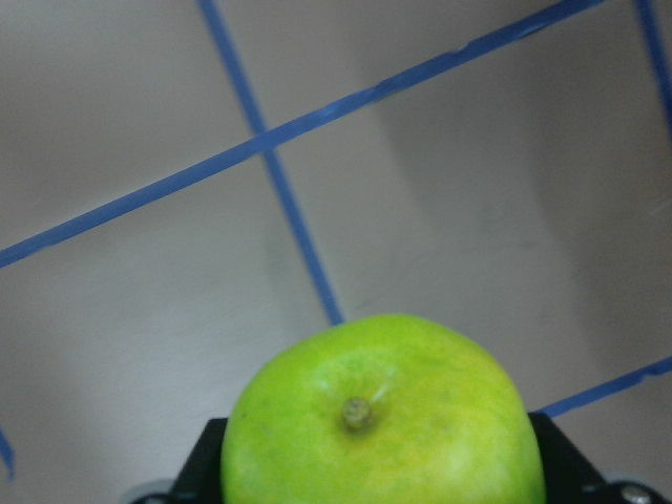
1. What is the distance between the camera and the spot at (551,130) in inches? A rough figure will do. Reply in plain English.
The depth of the spot at (551,130) is 12 in.
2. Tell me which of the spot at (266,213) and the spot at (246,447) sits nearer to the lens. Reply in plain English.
Between the spot at (266,213) and the spot at (246,447), the one closer to the camera is the spot at (246,447).
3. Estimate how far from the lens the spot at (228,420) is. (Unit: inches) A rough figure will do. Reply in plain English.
The distance between the lens and the spot at (228,420) is 6 in.
